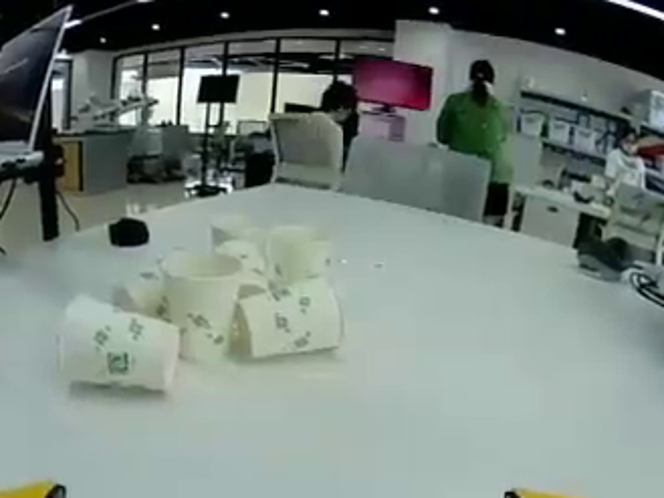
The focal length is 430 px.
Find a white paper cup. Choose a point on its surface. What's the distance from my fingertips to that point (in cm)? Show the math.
Where the fingertips would meet: pixel (315, 463), depth: about 12.8 cm
White paper cup: pixel (204, 283), depth: about 33.8 cm
Ahead = object depth - fingertip depth = 33.8 - 12.8 = 21.0 cm
Right of the fingertips: about -7.1 cm
Down from the fingertips: about -6.1 cm
Straight-line distance = sqrt(ahead^2 + right^2 + down^2) = sqrt(21.0^2 + (-7.1)^2 + (-6.1)^2) = 23.0 cm
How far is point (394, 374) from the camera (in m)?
0.378
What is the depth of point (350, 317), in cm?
48.4
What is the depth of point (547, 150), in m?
4.064
